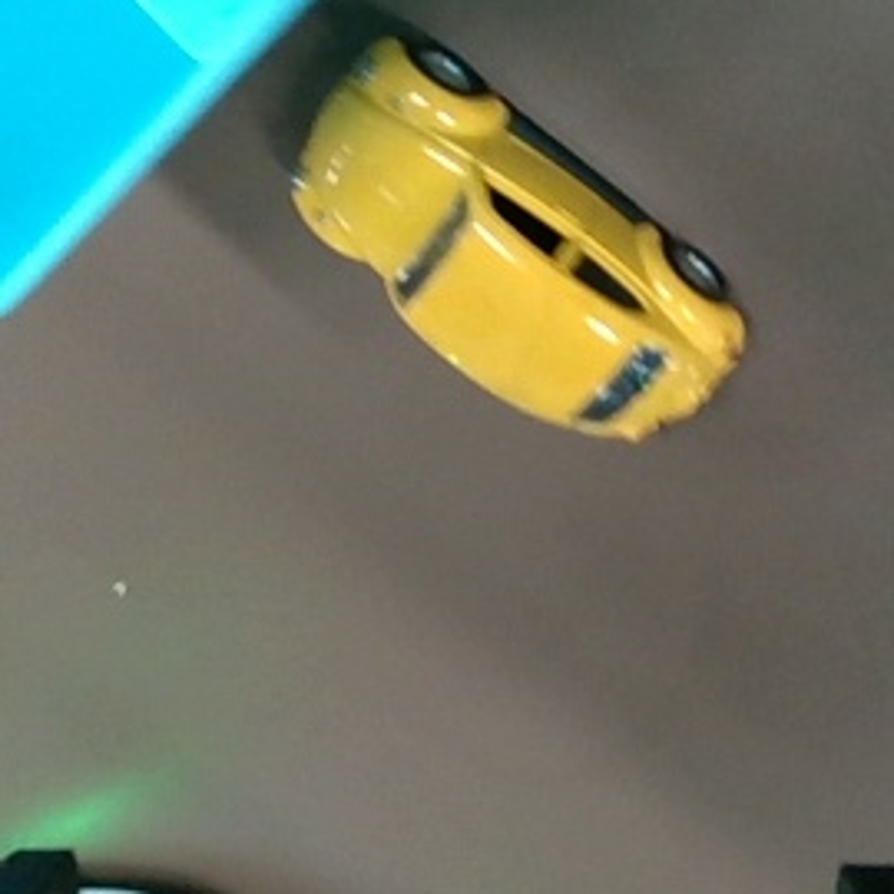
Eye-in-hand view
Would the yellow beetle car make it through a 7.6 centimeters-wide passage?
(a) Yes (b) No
(a)
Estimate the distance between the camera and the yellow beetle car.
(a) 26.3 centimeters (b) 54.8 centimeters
(a)
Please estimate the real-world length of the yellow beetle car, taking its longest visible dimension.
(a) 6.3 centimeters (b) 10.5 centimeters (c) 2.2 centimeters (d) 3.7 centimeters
(b)
